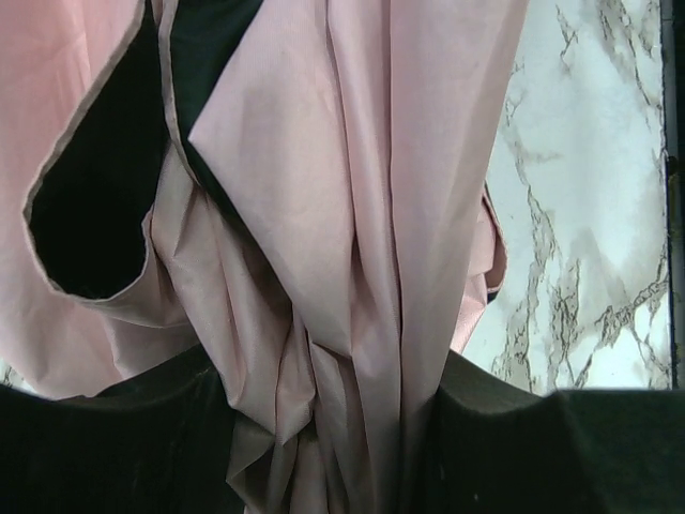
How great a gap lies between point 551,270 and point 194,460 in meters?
0.17

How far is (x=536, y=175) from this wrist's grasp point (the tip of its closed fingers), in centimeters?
11.7

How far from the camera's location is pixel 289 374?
0.08 metres

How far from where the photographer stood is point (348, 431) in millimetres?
80

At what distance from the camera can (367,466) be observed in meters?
0.08

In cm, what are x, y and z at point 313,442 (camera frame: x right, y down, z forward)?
(-0.7, 3.7, 8.6)

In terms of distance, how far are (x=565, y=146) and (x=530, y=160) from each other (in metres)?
0.02

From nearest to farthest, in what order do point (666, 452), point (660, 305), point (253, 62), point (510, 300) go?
point (666, 452), point (253, 62), point (510, 300), point (660, 305)

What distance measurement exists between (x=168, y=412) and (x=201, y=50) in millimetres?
58

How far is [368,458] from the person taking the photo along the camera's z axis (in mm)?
82

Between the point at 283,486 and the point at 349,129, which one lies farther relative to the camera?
the point at 283,486

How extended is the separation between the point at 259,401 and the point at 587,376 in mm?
166

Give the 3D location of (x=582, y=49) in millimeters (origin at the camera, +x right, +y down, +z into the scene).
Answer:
(116, -104, 203)

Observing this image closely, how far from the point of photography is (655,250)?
20.4 cm

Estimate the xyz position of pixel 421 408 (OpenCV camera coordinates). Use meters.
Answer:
(0.014, 0.028, 0.079)

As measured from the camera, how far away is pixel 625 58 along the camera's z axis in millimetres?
210

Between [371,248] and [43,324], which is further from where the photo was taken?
[43,324]

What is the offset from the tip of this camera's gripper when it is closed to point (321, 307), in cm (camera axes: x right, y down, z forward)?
(0.2, -1.1, -7.7)

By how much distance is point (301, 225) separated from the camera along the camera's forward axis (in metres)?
0.07

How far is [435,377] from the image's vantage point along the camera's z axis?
8.2 centimetres

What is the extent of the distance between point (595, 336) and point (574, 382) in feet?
0.08

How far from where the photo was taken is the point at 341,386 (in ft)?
0.25

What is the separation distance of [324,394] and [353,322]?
0.050ft

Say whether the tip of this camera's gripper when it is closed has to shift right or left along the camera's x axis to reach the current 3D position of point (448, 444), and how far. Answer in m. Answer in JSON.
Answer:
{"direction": "right", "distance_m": 0.022}

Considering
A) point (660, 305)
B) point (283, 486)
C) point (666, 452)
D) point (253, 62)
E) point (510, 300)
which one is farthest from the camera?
point (660, 305)

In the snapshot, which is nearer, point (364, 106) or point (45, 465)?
point (45, 465)

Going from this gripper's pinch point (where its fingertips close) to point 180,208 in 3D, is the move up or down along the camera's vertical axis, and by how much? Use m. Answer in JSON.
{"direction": "up", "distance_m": 0.028}
